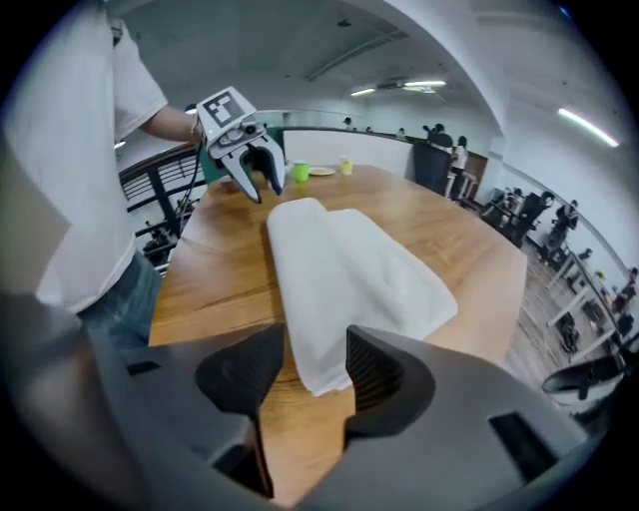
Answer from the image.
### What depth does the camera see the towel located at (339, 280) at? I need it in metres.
0.200 m.

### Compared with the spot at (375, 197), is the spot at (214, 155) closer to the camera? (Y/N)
Y.

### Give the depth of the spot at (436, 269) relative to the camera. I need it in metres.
0.232 m.

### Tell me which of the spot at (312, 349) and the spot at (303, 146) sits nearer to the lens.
The spot at (312, 349).

